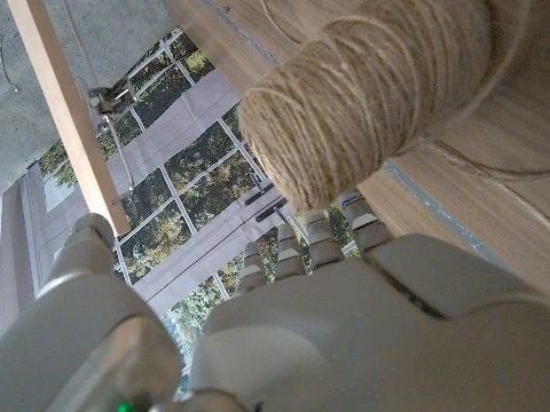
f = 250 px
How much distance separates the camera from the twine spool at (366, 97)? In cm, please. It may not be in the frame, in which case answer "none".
approx. 10.9 centimetres
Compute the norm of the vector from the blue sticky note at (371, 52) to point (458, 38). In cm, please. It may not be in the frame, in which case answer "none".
none
